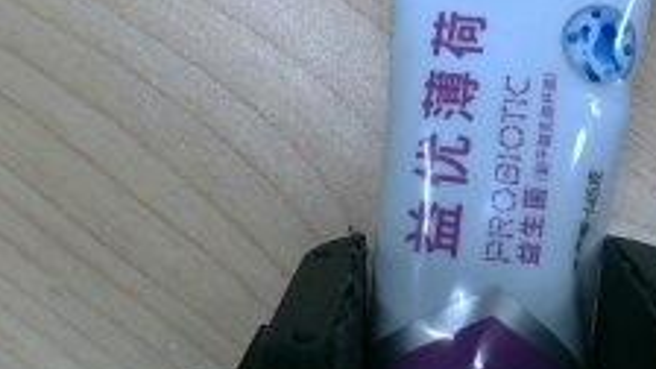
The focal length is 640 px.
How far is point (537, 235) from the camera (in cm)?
9.5
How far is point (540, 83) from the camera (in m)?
0.097
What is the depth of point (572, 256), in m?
0.084
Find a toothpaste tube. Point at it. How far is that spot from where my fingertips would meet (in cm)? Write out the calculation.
Where the fingertips would meet: pixel (479, 294), depth ≈ 11.2 cm
Toothpaste tube: pixel (522, 1), depth ≈ 10.0 cm
Ahead = object depth − fingertip depth = 10.0 − 11.2 = -1.2 cm
Right of the fingertips ≈ 0.6 cm
Down from the fingertips ≈ -4.7 cm
Straight-line distance = √(ahead² + right² + down²) = √((-1.2)² + 0.6² + (-4.7)²) = 4.9 cm
